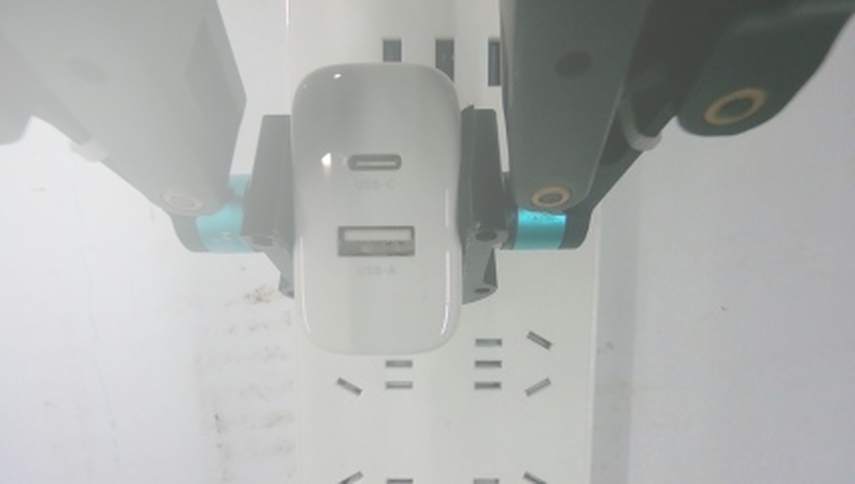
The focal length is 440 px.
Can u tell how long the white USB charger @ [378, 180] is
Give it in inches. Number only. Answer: 2.4
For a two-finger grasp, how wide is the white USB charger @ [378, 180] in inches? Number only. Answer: 1.3
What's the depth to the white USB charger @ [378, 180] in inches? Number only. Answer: 3.5
